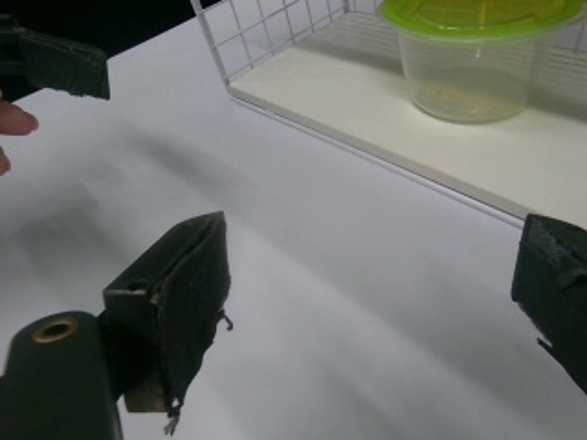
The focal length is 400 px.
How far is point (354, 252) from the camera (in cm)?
20.8
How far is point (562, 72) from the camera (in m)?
0.26
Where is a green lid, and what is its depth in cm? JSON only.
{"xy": [450, 21], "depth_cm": 20.3}
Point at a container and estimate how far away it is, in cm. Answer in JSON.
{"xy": [474, 41], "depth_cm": 18.8}
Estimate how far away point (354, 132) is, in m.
0.26
